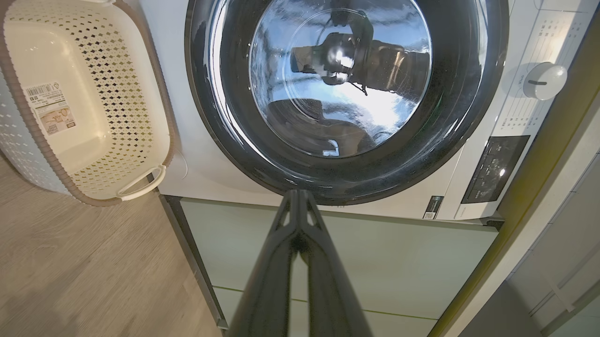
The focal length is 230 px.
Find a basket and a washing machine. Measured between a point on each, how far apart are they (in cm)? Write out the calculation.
Basket: at (88, 129), depth ≈ 42.9 cm
Washing machine: at (365, 102), depth ≈ 40.6 cm
Gap in the image plane ≈ 52.6 cm
Depth gap = 42.9 - 40.6 = 2.3 cm
Straight-line distance = √(gap in the image plane² + depth gap²) = √(52.6² + 2.3²) = 52.7 cm
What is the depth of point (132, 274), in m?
0.557
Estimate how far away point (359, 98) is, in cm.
40.6
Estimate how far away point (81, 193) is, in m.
0.300
